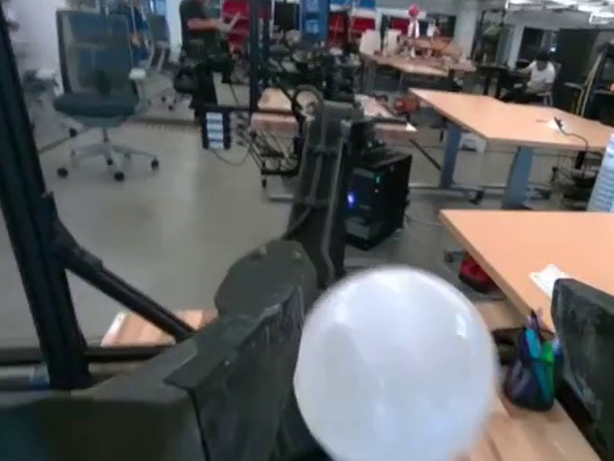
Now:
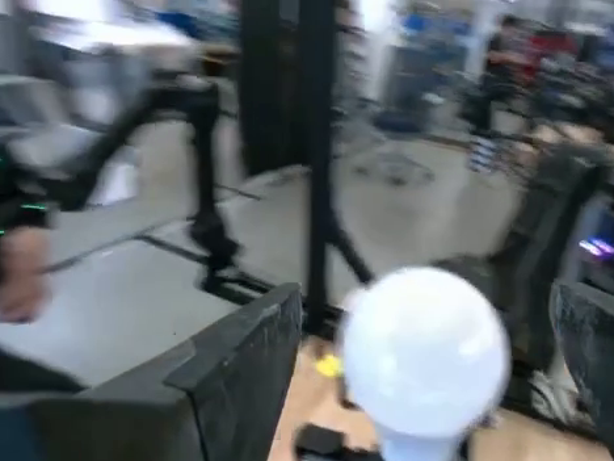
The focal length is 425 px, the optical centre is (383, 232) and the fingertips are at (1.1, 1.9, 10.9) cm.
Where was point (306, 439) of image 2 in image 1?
out of view
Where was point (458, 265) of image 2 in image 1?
[270, 256]
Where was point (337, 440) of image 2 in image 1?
out of view
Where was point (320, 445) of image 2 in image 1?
out of view
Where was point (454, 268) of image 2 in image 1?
[271, 261]
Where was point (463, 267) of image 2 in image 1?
[280, 256]
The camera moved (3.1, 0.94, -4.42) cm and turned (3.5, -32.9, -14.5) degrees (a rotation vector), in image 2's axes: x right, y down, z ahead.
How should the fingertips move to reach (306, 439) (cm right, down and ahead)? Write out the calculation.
In image 1: out of view, so can't triangulate
Depth by eye ≈ 29.1 cm
Right of the camera = (x − centre x) × depth / focal length = (306 − 383) × 29.1 / 425 = -5.3 cm
Down from the camera = (y − centre y) × depth / focal length = (439 − 232) × 29.1 / 425 = 14.2 cm
Offset = (right, down, depth) − fingertips = (-5.3, 14.2, 29.1) − (1.1, 1.9, 10.9) = (-6.4, 12.3, 18.2) cm
Would closing now pinch that exact spot? no
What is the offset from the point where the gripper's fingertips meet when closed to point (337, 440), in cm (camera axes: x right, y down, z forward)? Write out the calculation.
In image 1: out of view, so can't triangulate
Depth by eye ≈ 28.8 cm
Right of the camera = (x − centre x) × depth / focal length = (337 − 383) × 28.8 / 425 = -3.1 cm
Down from the camera = (y − centre y) × depth / focal length = (440 − 232) × 28.8 / 425 = 14.1 cm
Offset = (right, down, depth) − fingertips = (-3.1, 14.1, 28.8) − (1.1, 1.9, 10.9) = (-4.2, 12.2, 17.9) cm
Would closing now pinch that exact spot? no
